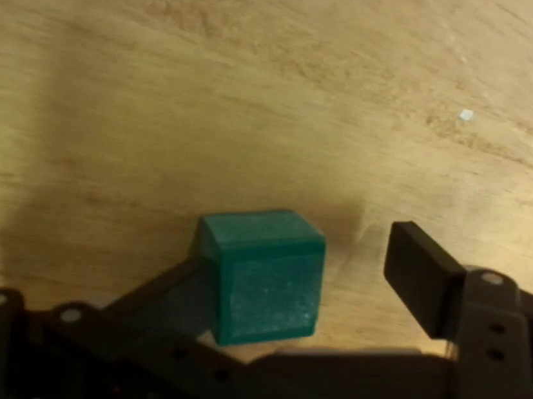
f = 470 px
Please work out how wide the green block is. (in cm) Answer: About 3.4 cm.
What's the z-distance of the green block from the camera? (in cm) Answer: About 13.8 cm.
